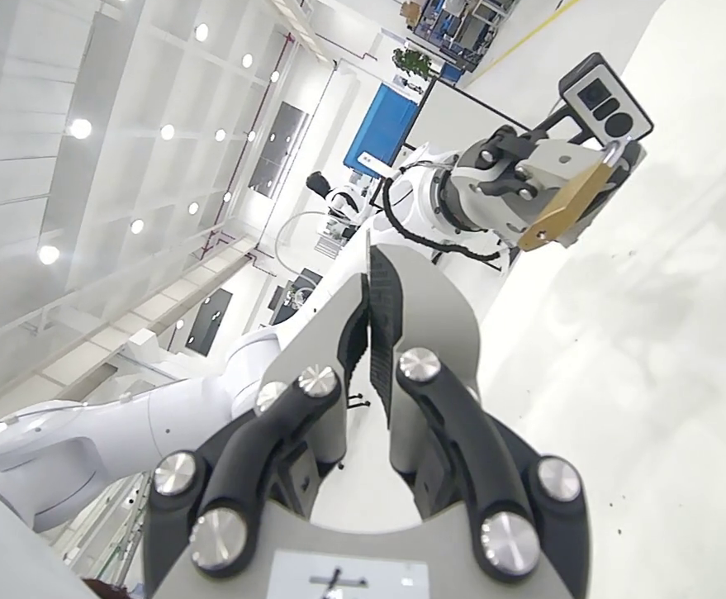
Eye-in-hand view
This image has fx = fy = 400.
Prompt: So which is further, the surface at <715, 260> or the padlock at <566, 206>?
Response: Of the surface at <715, 260> and the padlock at <566, 206>, the one sitting further away is the surface at <715, 260>.

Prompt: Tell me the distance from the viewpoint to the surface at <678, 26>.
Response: The distance from the camera to the surface at <678, 26> is 0.44 m.

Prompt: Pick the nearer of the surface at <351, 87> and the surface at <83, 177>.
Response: Looking at the surface at <351, 87> and the surface at <83, 177>, what sits nearer the lens is the surface at <83, 177>.

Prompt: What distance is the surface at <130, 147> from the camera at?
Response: From the lens, the surface at <130, 147> is about 4.11 m away.

